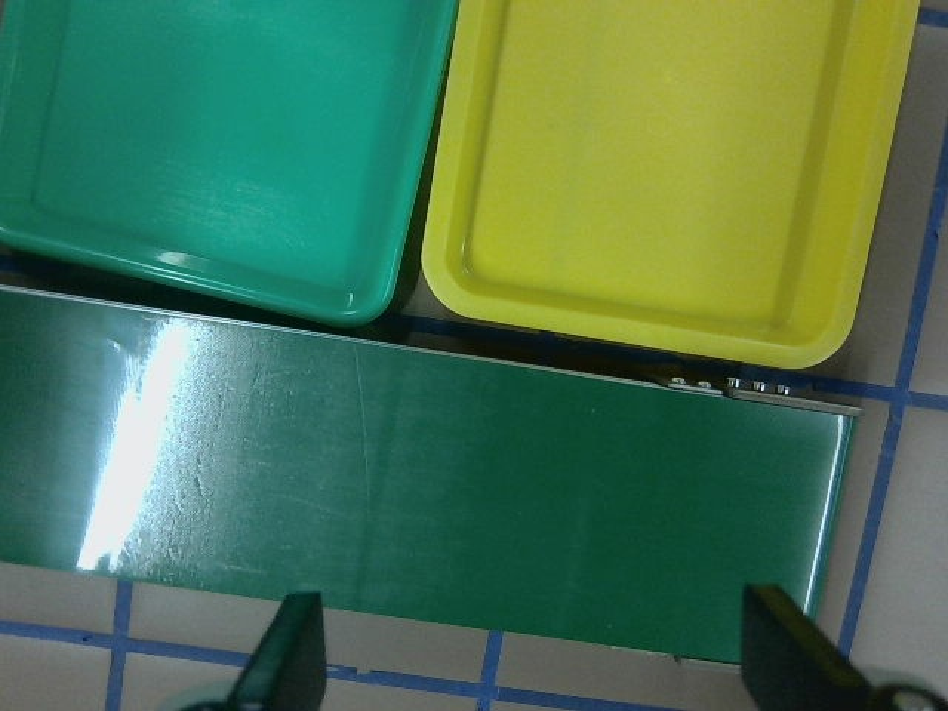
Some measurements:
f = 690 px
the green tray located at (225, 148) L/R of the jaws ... left
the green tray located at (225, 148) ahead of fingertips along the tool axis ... 28.1 cm
